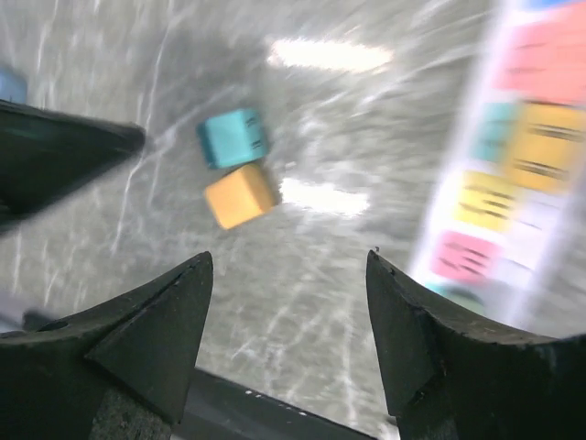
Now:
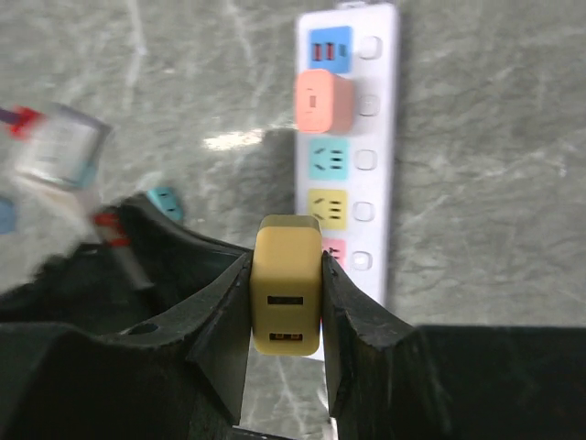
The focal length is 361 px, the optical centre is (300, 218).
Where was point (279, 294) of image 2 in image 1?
moved
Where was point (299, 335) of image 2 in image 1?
moved
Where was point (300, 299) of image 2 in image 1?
moved
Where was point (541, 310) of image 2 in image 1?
out of view
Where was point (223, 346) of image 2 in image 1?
on the gripper
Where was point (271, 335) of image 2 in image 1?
moved
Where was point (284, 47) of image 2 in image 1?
out of view
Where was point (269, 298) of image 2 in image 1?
moved
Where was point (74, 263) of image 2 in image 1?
moved
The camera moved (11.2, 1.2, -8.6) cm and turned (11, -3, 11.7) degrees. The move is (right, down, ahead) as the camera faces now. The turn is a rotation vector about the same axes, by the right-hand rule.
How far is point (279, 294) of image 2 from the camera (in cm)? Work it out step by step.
Same point in image 1: it moved, so can't triangulate
Depth: about 12.8 cm
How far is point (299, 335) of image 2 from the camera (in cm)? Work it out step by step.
Same point in image 1: it moved, so can't triangulate
Depth: about 13.8 cm
